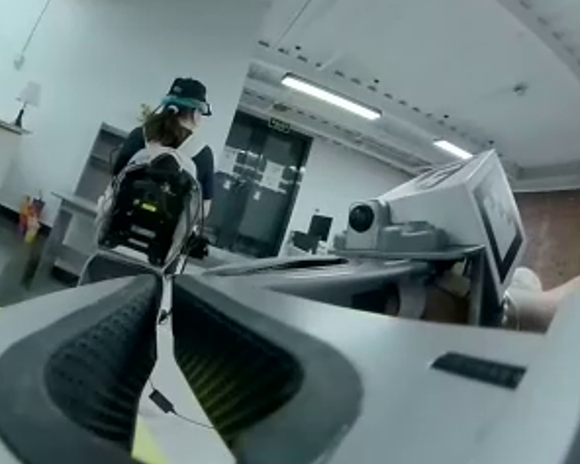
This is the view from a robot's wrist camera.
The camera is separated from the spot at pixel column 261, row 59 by 2.8 m.
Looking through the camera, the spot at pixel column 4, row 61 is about 1.3 m away.
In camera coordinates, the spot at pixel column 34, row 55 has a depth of 1.4 m.
